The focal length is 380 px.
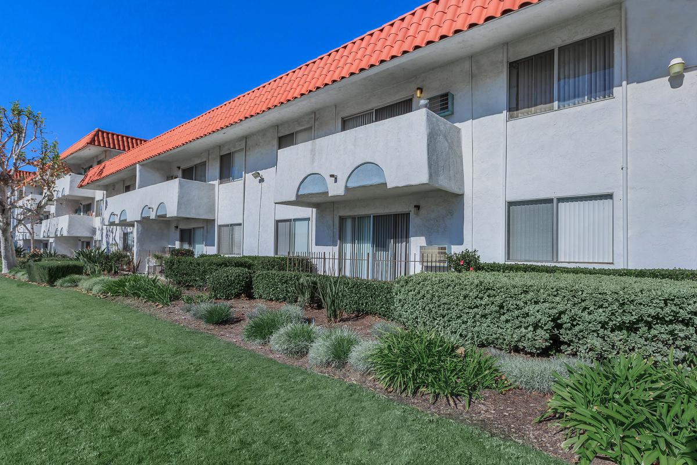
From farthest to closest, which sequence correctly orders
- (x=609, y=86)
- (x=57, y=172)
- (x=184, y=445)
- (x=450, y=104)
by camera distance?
(x=57, y=172) → (x=450, y=104) → (x=609, y=86) → (x=184, y=445)

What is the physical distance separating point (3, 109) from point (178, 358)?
23.4 metres

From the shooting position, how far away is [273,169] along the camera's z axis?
49.8 ft

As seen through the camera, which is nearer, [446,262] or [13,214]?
[446,262]

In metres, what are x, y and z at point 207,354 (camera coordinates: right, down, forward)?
(-2.32, 2.01, 6.30)

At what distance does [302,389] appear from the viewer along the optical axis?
4.83 meters

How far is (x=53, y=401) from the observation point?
4.45 metres

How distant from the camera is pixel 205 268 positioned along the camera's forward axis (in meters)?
13.4

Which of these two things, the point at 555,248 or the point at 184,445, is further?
the point at 555,248

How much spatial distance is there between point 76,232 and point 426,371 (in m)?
32.1

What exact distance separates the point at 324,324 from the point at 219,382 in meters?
3.49

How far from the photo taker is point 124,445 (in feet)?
11.6

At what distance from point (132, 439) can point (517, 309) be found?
5.18m

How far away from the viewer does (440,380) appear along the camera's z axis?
4594mm

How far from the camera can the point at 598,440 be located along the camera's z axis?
322 cm

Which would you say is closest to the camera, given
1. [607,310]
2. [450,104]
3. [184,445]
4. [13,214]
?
[184,445]

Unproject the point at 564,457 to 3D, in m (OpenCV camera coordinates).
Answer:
(1.89, 1.97, 3.35)

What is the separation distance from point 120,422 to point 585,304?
5842 millimetres

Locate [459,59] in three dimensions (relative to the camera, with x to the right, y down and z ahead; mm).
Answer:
(2884, -4504, 9953)

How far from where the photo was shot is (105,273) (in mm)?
18344

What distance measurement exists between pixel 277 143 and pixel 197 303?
7410 millimetres

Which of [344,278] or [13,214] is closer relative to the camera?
[344,278]

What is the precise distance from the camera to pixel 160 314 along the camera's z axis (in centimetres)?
983
